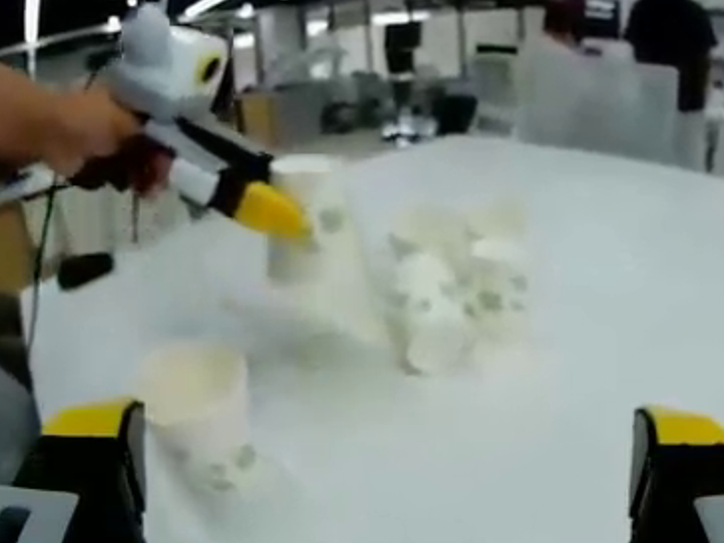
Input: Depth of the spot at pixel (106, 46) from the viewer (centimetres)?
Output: Roughly 466.6 cm.
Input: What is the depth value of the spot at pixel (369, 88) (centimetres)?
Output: Looks like 540.3 cm.
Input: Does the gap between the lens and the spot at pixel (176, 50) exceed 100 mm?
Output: Yes
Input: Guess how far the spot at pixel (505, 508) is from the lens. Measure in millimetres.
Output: About 217 mm.
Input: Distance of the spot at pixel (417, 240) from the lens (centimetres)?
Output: 37.9 cm, roughly.
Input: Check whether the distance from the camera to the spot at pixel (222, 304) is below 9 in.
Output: No
